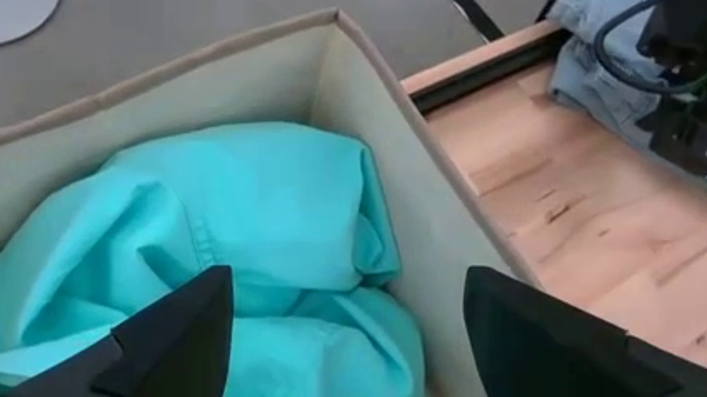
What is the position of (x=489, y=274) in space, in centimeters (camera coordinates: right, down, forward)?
(2.5, 1.4, 10.3)

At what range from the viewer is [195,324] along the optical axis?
7.6 cm

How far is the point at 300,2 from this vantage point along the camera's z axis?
1638mm

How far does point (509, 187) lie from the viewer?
0.538 meters

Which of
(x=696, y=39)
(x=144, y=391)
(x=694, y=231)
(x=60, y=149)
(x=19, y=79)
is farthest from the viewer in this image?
(x=19, y=79)

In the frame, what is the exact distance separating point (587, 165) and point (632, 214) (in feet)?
0.204

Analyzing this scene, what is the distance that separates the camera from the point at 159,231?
0.905 feet

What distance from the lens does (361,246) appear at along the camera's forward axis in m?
0.351

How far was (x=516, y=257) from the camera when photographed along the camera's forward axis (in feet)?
0.916

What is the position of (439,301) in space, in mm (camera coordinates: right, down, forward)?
(53, 65, 346)

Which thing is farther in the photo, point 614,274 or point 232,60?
point 614,274

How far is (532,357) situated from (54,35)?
1.664 metres

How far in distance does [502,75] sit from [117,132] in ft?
1.406

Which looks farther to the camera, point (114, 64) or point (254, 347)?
point (114, 64)

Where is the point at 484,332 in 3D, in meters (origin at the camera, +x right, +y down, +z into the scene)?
(0.023, 0.024, 0.098)

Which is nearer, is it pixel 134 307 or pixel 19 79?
pixel 134 307

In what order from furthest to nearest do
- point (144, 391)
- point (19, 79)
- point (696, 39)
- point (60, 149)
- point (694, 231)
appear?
point (19, 79)
point (694, 231)
point (696, 39)
point (60, 149)
point (144, 391)

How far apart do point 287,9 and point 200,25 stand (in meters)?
0.268

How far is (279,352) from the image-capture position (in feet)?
0.996

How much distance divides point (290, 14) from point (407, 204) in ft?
4.628

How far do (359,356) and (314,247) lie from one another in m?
0.072

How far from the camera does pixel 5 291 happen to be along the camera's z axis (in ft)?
0.888

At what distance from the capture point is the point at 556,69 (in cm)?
59.5
